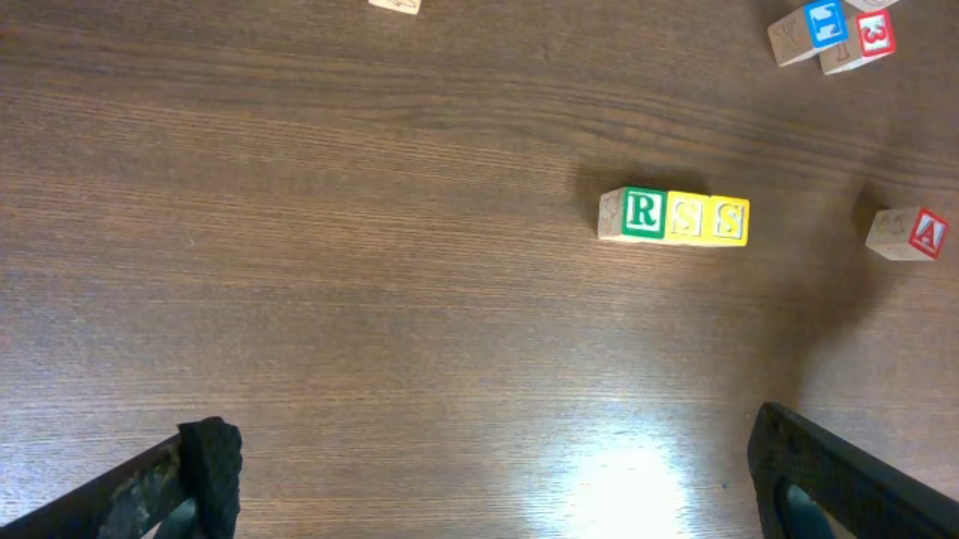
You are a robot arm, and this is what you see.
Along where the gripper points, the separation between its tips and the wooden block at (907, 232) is 0.256 m.
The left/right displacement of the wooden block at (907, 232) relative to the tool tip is 0.310 m right.
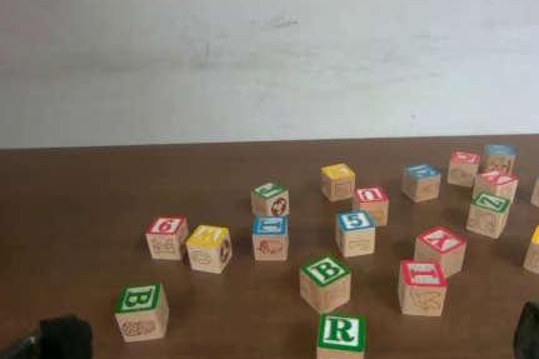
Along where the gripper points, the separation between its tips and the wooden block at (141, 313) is 0.153 m.
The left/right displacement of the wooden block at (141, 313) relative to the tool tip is 0.107 m left.
